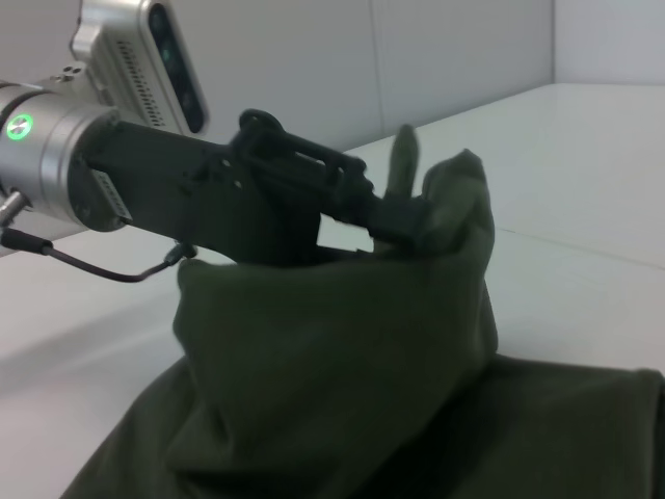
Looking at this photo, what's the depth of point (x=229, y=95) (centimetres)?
around 84 centimetres
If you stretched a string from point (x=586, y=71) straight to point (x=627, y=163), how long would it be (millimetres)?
around 499 millimetres
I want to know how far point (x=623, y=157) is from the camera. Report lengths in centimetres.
around 71 centimetres
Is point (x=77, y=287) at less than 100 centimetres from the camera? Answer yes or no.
yes
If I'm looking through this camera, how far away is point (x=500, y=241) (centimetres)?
around 55 centimetres
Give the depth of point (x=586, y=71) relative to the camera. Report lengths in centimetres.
around 111 centimetres
